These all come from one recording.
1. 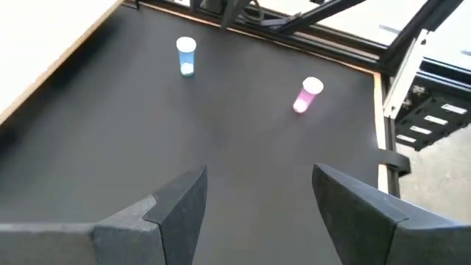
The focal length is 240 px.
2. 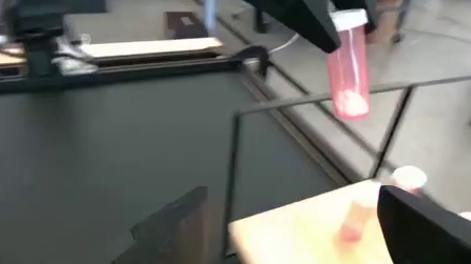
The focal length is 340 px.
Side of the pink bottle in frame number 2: right.
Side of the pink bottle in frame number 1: right.
